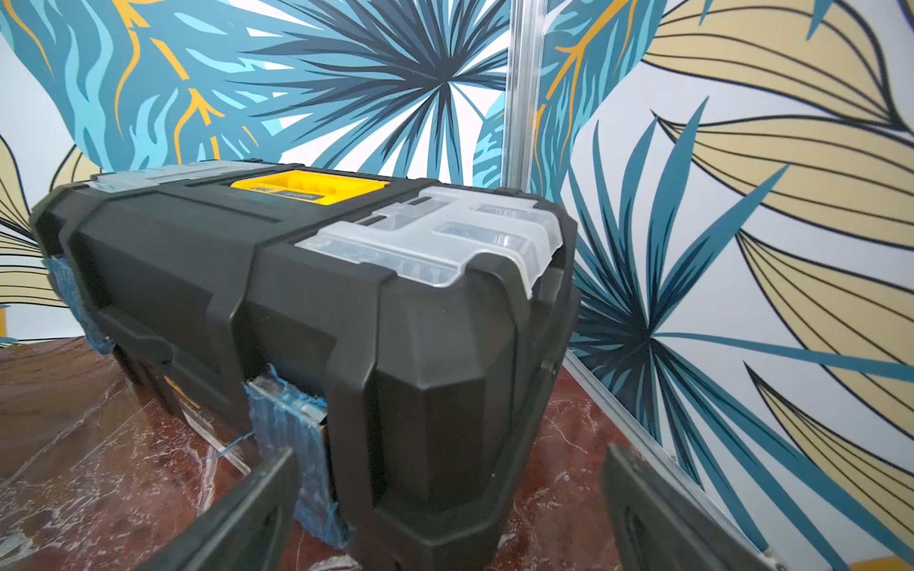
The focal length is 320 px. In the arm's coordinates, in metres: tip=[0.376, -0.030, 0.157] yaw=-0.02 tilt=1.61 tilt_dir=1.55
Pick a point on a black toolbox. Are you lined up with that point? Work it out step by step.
Black toolbox: pixel (297, 297)
Where the gripper would land if lowered straight down: (453, 530)
Error right in the picture ≈ -0.059 m
Error up in the picture ≈ 0.042 m
Picture right, in the arm's axes = (cos(yaw), sin(yaw)) = (cos(-0.02), sin(-0.02)) = (1.000, -0.020)
Picture up, in the arm's axes = (-sin(yaw), cos(yaw)) = (0.020, 1.000)
Move = error right · picture right + error up · picture up = -0.059 · (1.000, -0.020) + 0.042 · (0.020, 1.000) = (-0.058, 0.043) m
Goal = tip + move = (0.376, -0.030) + (-0.058, 0.043) = (0.318, 0.013) m
Length of the move = √((-0.058)² + 0.043²) = 0.072 m
Lined up (within 0.02 m)? 0.072 ≥ 0.02, so no
